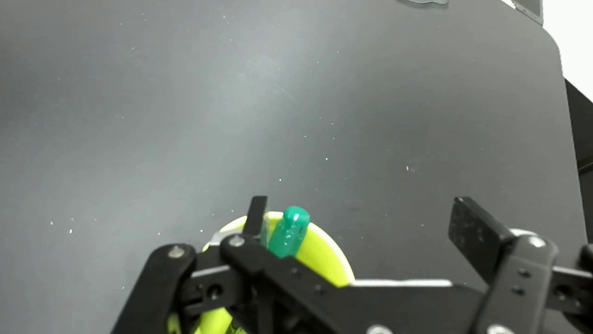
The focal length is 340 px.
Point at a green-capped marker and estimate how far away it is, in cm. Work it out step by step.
Position in the image: (289, 233)
Endpoints: (276, 225), (303, 239)
Size in the image = √((303 - 276)² + (239 - 225)²) = 30 px
Actual size ≈ 1.5 cm
Distance from the camera = focal length · actual size / size in the image = 340 · 1.5 / 30 = 17.0 cm
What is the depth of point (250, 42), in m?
0.372
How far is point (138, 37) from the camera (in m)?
0.323
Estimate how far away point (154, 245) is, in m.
0.244
